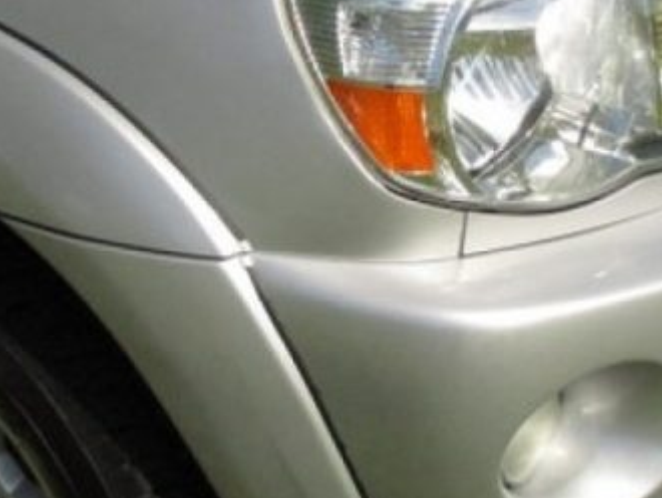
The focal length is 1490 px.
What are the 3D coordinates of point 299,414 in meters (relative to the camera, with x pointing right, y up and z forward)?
(-0.03, -0.18, 1.64)

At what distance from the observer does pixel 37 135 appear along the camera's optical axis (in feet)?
5.33

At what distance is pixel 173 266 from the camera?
1602 millimetres

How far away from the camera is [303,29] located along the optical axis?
1.55 m

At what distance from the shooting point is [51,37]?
162cm

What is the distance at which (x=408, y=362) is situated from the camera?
1559mm

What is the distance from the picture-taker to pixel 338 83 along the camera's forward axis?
155 cm

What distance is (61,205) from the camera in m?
1.63

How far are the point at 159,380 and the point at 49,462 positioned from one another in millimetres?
254

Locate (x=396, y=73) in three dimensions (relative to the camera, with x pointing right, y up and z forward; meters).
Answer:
(0.07, 0.18, 1.55)

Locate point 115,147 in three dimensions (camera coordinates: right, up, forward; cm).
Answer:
(-23, 11, 159)

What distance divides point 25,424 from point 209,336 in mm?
348

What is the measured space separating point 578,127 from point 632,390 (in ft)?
1.02

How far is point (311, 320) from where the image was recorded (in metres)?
1.58

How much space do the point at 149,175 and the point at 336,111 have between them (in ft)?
0.69

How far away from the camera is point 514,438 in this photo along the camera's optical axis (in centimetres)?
163

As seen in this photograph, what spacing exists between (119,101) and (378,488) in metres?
0.51

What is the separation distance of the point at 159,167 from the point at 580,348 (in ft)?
1.60
